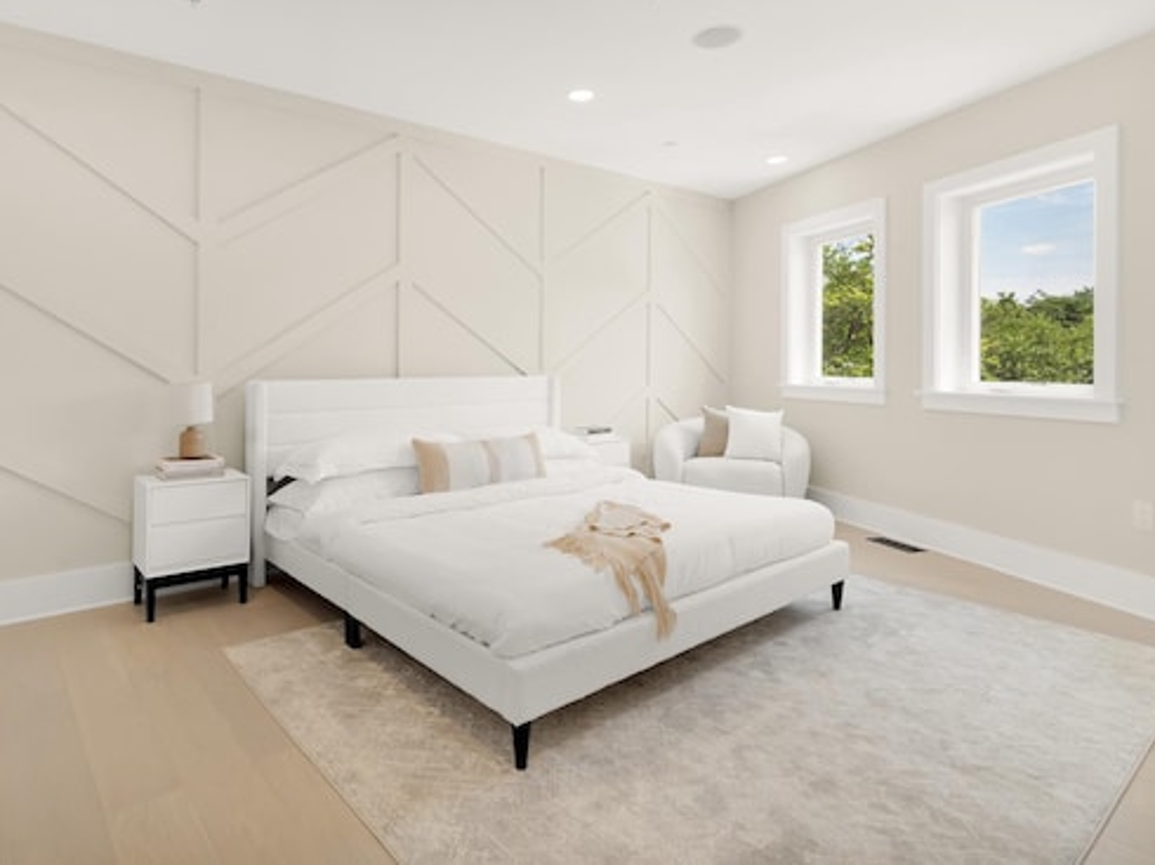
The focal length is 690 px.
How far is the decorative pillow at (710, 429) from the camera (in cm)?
540.6
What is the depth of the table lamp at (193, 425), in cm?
343.0
